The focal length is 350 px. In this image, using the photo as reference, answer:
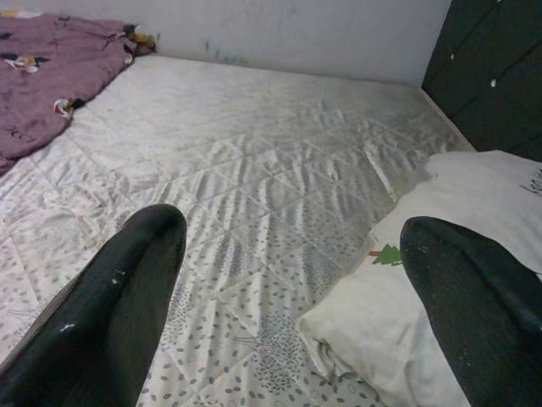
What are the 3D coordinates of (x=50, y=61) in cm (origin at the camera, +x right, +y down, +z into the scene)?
(-70.9, -44.8, 108.4)

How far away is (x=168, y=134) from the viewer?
0.872 metres

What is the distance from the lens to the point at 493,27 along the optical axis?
0.949 m

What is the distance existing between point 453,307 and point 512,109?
984mm

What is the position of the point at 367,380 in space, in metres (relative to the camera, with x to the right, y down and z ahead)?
(0.107, 0.205, 0.398)

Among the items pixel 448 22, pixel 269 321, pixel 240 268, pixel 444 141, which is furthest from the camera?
pixel 448 22

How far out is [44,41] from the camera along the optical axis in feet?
3.813

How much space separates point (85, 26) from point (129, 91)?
44.1 cm

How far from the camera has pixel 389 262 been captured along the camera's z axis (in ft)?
1.424

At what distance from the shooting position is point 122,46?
4.050 ft

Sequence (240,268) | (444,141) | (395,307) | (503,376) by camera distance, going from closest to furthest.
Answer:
(503,376)
(395,307)
(240,268)
(444,141)

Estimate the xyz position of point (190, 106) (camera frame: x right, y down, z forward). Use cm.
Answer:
(-24.7, -28.3, 100.9)

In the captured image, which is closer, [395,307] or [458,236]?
[458,236]

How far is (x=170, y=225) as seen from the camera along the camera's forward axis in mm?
91

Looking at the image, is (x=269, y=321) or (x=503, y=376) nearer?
(x=503, y=376)

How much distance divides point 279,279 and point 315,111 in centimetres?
67.7

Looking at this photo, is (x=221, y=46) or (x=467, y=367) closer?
(x=467, y=367)

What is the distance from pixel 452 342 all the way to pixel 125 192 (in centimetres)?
68.8

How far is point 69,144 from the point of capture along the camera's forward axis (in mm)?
791

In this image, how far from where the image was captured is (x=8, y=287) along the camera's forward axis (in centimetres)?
48.9

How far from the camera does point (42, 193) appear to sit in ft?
2.131

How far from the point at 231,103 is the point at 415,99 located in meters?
0.666

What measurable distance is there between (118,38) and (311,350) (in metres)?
1.276
